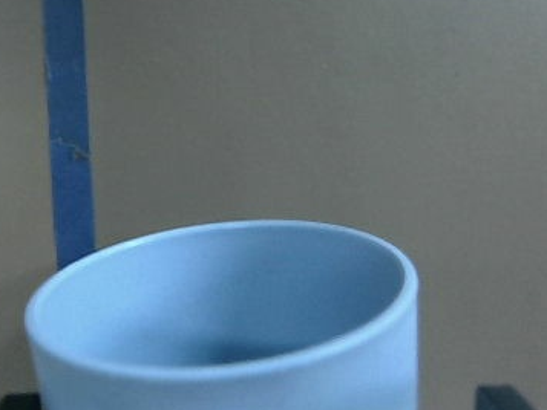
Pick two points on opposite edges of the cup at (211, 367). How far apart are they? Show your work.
Real size ≈ 7.8 cm
Edge pixels: (36, 367), (417, 367)
Apparent size = 417 − 36 = 381 px
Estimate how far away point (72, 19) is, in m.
0.18
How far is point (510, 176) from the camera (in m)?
0.20
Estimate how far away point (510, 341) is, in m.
0.21
